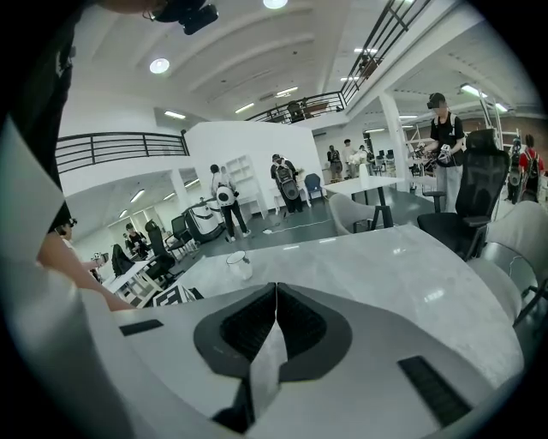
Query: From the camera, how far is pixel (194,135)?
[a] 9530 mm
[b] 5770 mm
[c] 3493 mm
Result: [c] 3493 mm
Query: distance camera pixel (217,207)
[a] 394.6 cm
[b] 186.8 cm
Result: [a] 394.6 cm
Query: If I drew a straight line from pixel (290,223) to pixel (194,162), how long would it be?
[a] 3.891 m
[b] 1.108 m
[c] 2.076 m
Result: [a] 3.891 m
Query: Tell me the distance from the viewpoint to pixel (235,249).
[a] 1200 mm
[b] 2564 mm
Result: [b] 2564 mm
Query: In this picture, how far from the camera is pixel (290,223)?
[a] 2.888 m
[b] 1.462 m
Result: [a] 2.888 m
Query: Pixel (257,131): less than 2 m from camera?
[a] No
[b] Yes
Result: [a] No
